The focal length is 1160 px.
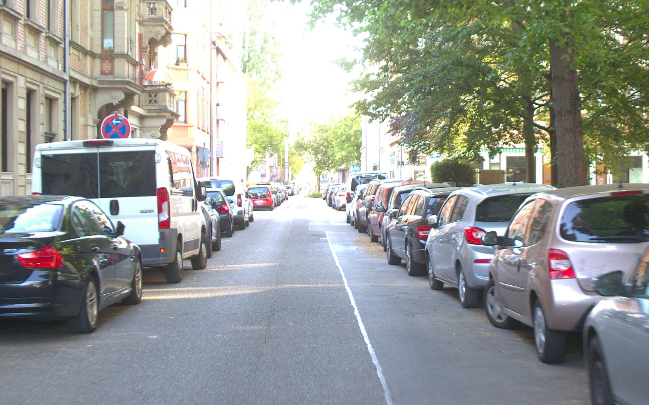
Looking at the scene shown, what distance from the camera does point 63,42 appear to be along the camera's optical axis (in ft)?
97.4

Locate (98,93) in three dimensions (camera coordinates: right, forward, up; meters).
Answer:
(-6.65, 34.51, 3.10)

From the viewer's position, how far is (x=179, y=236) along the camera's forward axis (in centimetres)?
1690

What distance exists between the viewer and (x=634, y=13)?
3806cm

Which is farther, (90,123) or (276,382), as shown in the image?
(90,123)

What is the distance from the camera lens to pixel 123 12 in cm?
3524

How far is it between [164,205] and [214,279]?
1761 millimetres

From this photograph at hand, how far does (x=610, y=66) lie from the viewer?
113 ft

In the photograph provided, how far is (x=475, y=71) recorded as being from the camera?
34.7 metres

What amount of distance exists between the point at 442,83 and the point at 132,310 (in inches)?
941

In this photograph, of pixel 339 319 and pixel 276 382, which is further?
pixel 339 319

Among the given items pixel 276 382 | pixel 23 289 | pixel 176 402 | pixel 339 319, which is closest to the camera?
pixel 176 402

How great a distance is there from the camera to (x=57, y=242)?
11233 millimetres

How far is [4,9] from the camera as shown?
24030 millimetres

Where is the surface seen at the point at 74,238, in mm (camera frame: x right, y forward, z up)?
(-2451, 11449, -389)

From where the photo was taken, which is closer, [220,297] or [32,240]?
[32,240]

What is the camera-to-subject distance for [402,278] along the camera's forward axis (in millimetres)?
18392

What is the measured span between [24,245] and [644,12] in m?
29.2

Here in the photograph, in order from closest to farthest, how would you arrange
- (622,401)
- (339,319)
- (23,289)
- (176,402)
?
(622,401) → (176,402) → (23,289) → (339,319)

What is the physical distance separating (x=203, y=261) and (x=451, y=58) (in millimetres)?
19351

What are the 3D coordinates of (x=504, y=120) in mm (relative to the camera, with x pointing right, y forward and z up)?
(5724, 36499, 2437)

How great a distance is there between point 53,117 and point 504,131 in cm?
1446

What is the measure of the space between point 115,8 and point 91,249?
2526 cm
